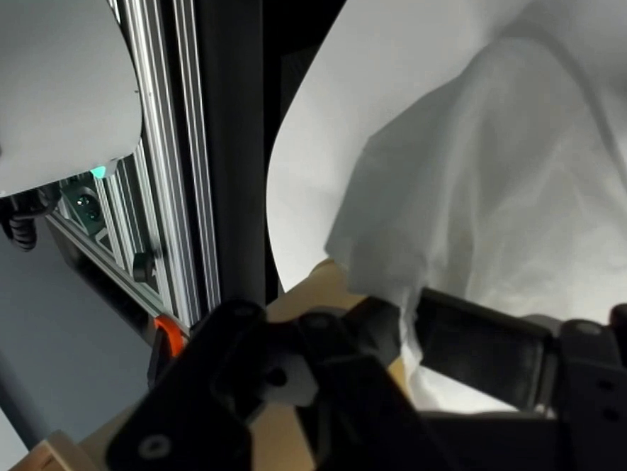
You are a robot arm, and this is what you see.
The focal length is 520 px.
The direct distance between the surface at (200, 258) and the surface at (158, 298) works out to 84 millimeters.
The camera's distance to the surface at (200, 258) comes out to 412 millimeters.
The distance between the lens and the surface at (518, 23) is 187 millimeters.
